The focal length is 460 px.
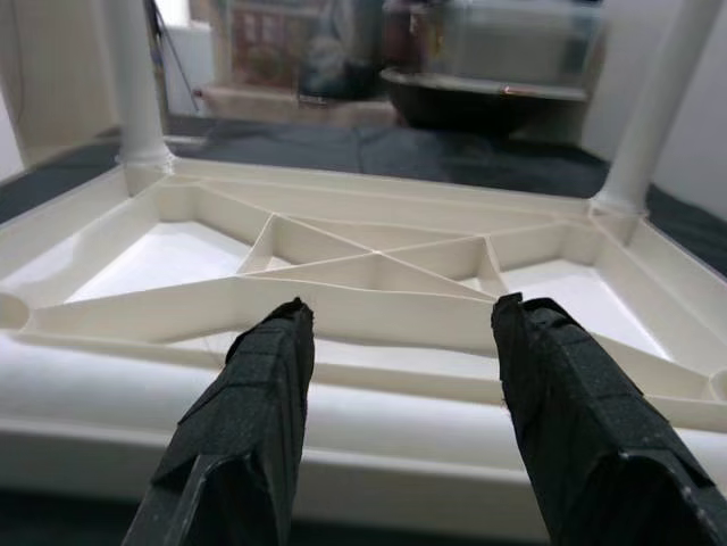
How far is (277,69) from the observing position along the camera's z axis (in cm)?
109.8

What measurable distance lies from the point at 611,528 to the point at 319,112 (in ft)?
3.778

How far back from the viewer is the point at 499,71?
0.818m

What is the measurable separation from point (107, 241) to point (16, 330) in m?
0.136

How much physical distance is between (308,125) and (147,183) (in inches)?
17.24

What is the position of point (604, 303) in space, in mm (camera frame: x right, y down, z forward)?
(169, 24, 323)

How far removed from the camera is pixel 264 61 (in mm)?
1089

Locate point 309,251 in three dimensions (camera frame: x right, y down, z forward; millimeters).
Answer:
(-40, -12, 323)

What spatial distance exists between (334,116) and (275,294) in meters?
0.968

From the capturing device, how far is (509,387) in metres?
0.095

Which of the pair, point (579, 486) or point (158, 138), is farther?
point (158, 138)

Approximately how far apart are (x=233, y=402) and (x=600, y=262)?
1.238 feet

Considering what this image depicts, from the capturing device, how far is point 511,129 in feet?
2.868

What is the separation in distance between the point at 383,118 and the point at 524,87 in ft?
1.338

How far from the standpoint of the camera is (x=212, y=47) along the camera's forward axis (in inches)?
42.96

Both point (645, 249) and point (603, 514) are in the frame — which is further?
point (645, 249)

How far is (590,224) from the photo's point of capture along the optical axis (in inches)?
16.09

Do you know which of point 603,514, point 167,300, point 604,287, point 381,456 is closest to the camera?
point 603,514

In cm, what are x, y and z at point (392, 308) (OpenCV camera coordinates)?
(1.4, 2.1, 24.7)

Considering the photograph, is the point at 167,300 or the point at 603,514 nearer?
the point at 603,514

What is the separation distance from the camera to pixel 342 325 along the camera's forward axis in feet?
0.824

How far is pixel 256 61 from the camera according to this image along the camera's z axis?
1.089 meters

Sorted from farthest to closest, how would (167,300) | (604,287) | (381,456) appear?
(604,287) → (167,300) → (381,456)
